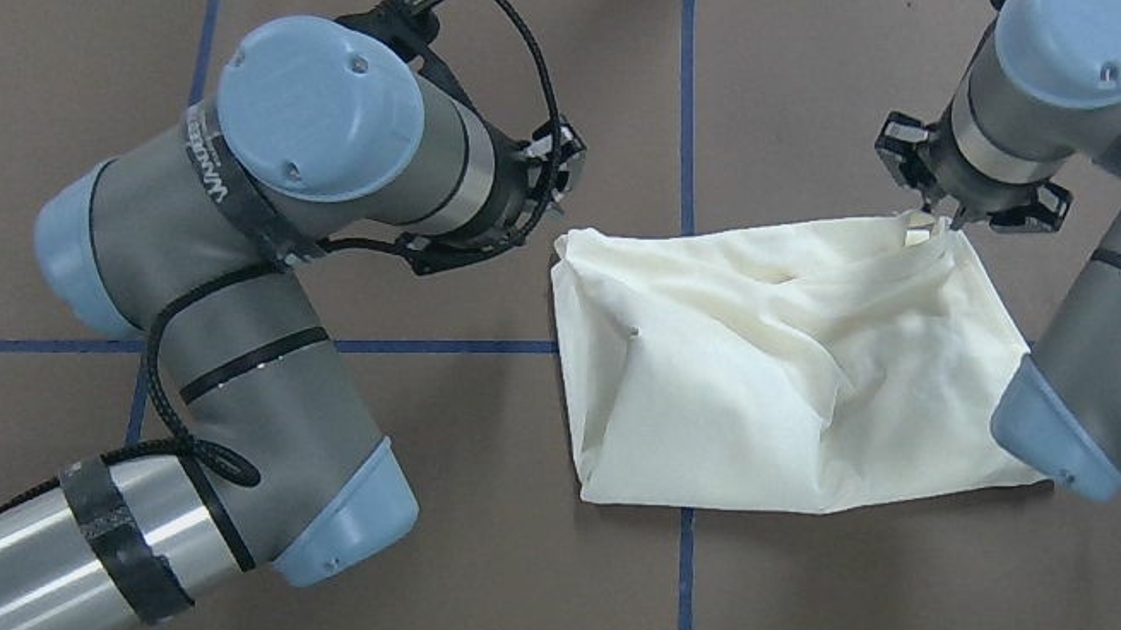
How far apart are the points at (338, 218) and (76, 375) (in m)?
0.45
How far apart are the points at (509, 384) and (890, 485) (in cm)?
29.1
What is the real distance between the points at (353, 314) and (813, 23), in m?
0.45
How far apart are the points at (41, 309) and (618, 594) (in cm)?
49.3
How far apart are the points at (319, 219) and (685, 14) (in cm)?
56.1
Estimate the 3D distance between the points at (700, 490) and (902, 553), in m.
0.15
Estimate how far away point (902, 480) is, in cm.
83.3
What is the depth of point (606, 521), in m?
0.85
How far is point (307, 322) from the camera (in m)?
0.57
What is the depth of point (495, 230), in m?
0.68
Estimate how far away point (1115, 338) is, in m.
0.57
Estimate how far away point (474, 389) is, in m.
0.89
